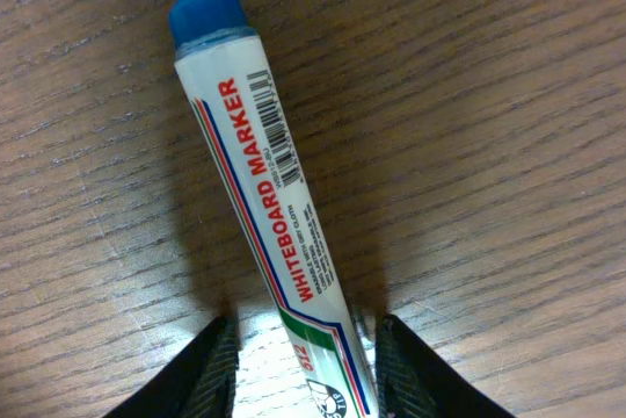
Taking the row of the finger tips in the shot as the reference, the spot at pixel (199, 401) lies below it.
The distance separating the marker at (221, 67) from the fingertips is 2.7 inches.
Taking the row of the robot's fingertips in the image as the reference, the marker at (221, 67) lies above it.
